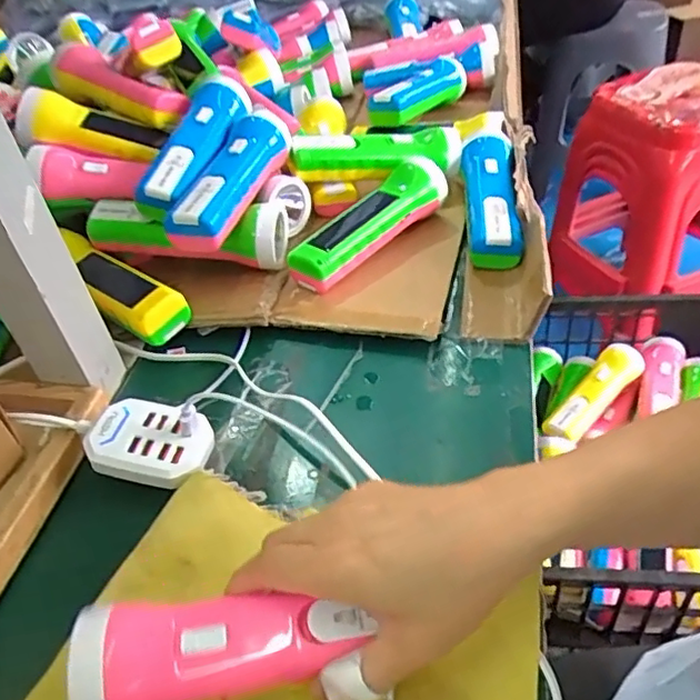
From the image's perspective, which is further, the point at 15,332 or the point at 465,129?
the point at 465,129

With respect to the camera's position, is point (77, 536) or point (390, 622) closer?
point (390, 622)

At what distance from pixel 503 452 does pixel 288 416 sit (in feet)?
0.479

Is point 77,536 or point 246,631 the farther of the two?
point 77,536

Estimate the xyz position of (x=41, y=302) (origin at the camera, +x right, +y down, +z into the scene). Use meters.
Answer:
(-0.191, -0.029, 0.393)

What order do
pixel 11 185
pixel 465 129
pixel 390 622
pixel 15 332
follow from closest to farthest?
pixel 390 622
pixel 11 185
pixel 15 332
pixel 465 129

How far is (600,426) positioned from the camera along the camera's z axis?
77.5 cm

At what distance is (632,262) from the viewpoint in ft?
4.412

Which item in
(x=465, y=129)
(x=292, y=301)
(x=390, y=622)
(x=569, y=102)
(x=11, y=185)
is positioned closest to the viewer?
(x=390, y=622)

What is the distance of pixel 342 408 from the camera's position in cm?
43.5

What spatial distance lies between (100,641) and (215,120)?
16.56 inches

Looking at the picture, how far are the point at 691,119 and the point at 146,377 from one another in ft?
3.870

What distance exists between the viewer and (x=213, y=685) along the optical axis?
277 mm

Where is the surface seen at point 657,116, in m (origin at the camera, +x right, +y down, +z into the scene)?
(0.591, -0.450, 1.219)

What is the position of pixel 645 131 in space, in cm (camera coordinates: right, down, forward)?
(56.7, -41.9, 121.6)

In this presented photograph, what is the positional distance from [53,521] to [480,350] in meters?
0.305

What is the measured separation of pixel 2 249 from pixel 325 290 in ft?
0.760

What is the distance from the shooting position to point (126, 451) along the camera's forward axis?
38.1cm

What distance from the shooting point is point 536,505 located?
0.276 metres

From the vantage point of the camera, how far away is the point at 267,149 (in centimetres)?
53.5

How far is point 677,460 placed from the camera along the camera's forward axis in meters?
0.309

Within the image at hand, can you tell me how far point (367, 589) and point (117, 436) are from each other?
0.202m

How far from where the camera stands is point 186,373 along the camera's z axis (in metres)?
0.481
